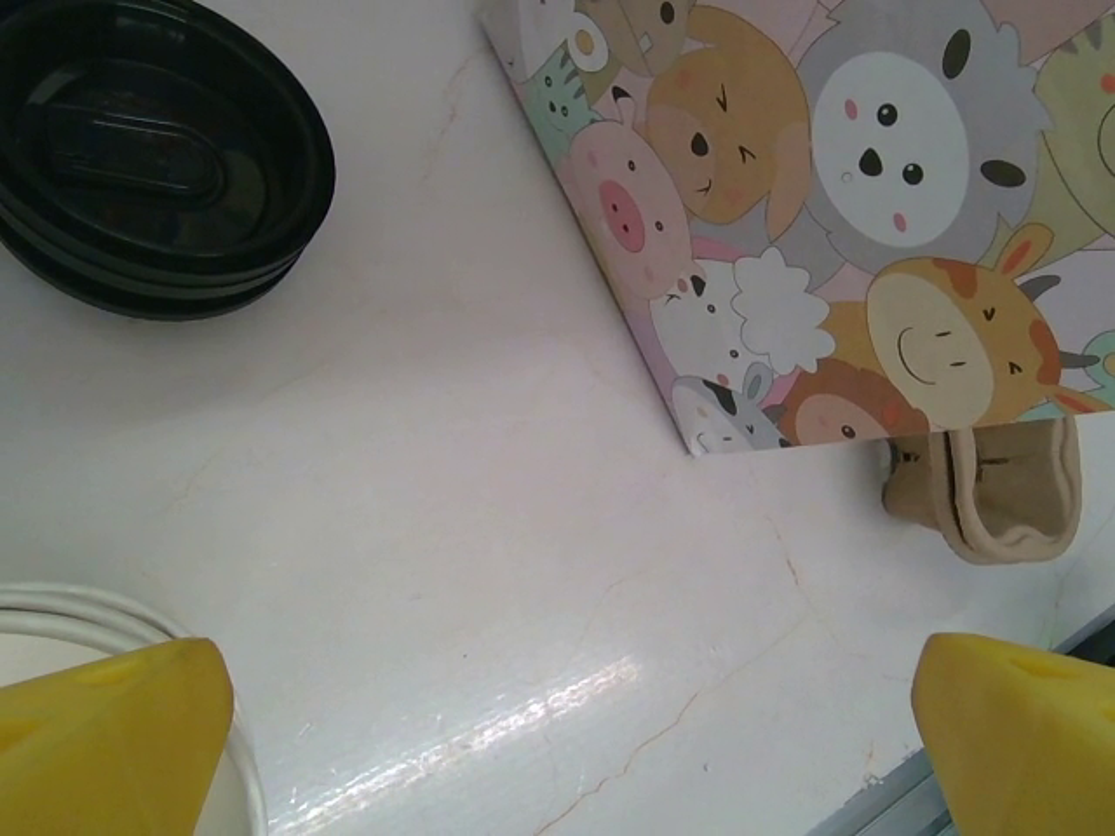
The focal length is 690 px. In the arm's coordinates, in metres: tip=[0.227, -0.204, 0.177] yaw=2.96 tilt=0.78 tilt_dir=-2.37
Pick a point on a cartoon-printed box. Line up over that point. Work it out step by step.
Cartoon-printed box: pixel (842, 204)
Where the gripper would land: (335, 592)
Offset right in the picture ≈ 0.102 m
Offset up in the picture ≈ 0.105 m
Picture right, in the arm's axes = (cos(yaw), sin(yaw)) = (cos(2.96), sin(2.96)) = (-0.984, 0.181)
Picture up, in the arm's axes = (-sin(yaw), cos(yaw)) = (-0.181, -0.984)
Move = offset right × picture right + offset up × picture up = 0.102 × (-0.984, 0.181) + 0.105 × (-0.181, -0.984) = (-0.119, -0.085) m
Goal = tip + move = (0.227, -0.204) + (-0.119, -0.085) = (0.108, -0.289) m
Distance to move = √((-0.119)² + (-0.085)²) = 0.146 m
Lined up to begin with (within 0.02 m)? 0.146 ≥ 0.02, so no
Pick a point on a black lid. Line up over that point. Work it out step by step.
Black lid: pixel (168, 175)
Where the gripper would land: (335, 592)
Offset right in the picture ≈ -0.059 m
Offset up in the picture ≈ 0.122 m
Picture right, in the arm's axes = (cos(yaw), sin(yaw)) = (cos(2.96), sin(2.96)) = (-0.984, 0.181)
Picture up, in the arm's axes = (-sin(yaw), cos(yaw)) = (-0.181, -0.984)
Move = offset right × picture right + offset up × picture up = -0.059 × (-0.984, 0.181) + 0.122 × (-0.181, -0.984) = (0.036, -0.131) m
Goal = tip + move = (0.227, -0.204) + (0.036, -0.131) = (0.263, -0.335) m
Distance to move = √(0.036² + (-0.131)²) = 0.136 m
Lined up to begin with (within 0.02 m)? 0.136 ≥ 0.02, so no
